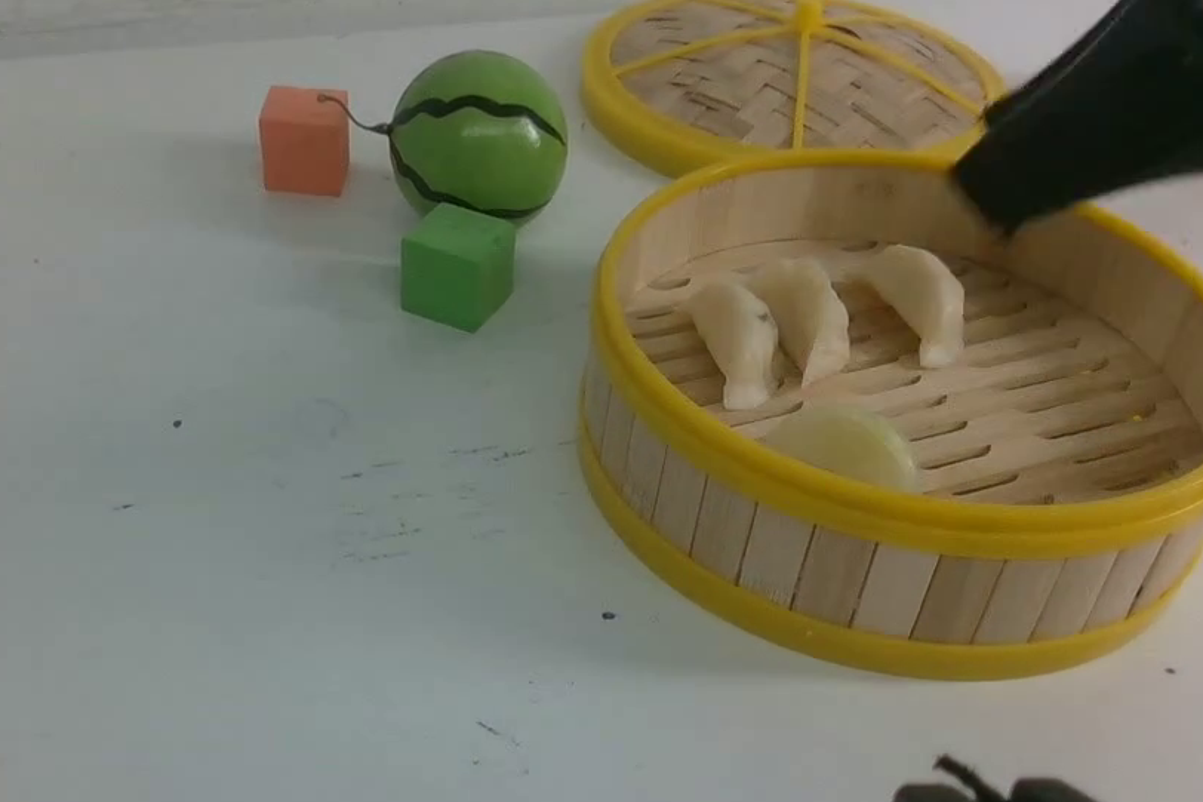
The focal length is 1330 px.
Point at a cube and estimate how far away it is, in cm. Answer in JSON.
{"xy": [461, 243], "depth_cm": 52.8}
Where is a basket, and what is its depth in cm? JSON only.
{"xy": [987, 577], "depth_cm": 38.4}
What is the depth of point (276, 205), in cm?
61.0
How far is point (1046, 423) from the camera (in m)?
0.463
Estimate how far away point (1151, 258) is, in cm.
48.4
